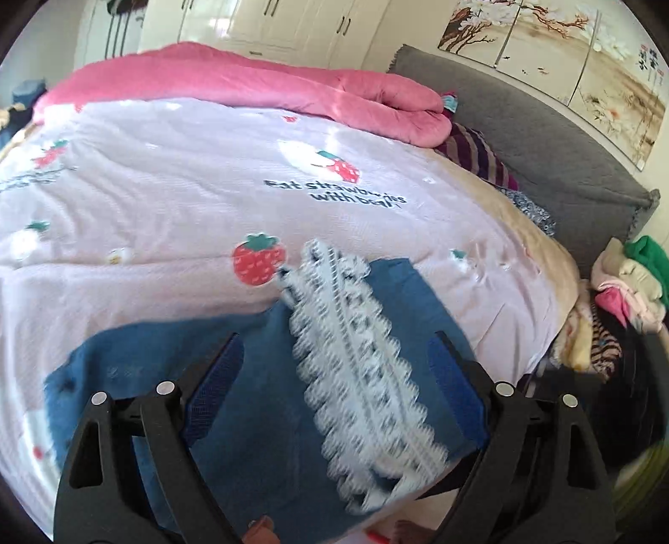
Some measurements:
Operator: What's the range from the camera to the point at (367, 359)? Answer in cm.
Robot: It's 17.5 cm away.
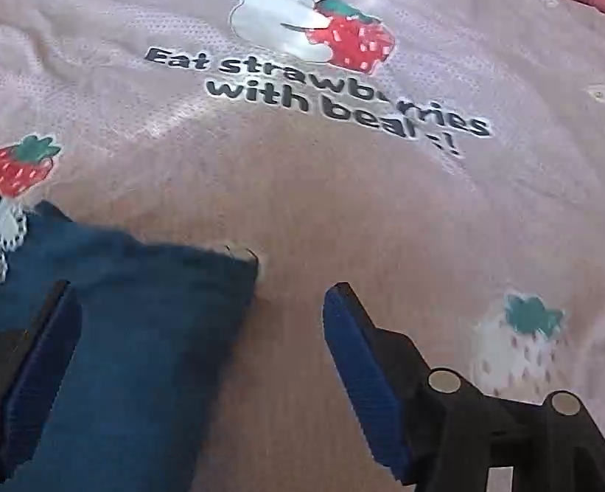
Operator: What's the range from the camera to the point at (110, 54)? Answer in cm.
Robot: It's 30.3 cm away.
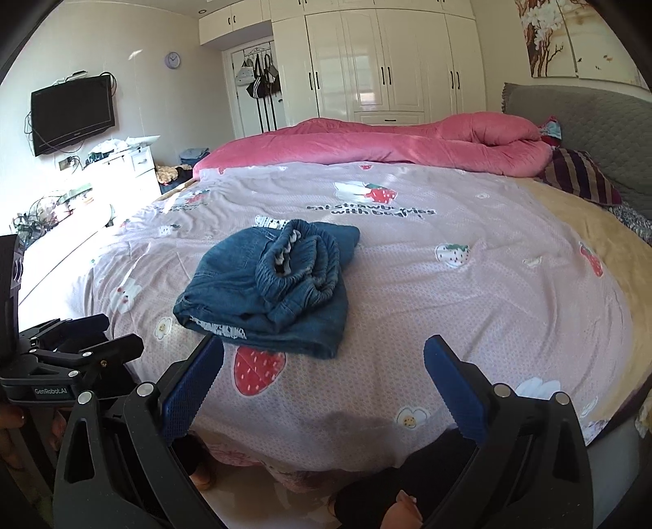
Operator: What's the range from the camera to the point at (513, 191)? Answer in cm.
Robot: It's 51.4 cm away.
